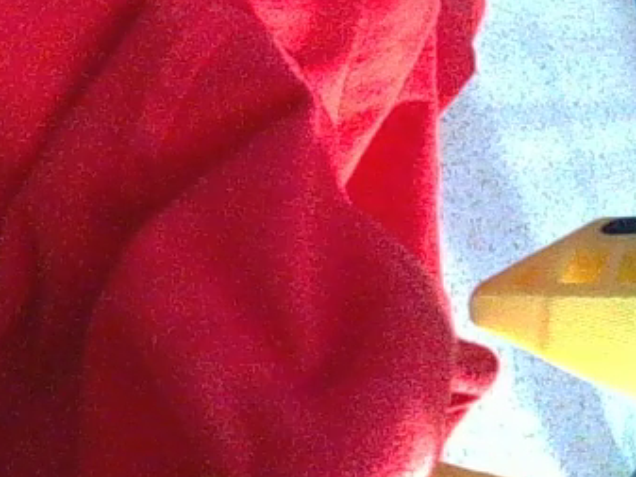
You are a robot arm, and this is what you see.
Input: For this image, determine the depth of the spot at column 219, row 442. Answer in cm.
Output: 7.7 centimeters
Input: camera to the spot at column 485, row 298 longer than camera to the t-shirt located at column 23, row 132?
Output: yes
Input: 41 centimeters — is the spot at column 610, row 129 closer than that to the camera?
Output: no
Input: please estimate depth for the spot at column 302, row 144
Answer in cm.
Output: 11.3 centimeters
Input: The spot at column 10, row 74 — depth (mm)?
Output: 123 millimeters
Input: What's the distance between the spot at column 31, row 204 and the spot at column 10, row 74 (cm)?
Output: 2.3 centimeters
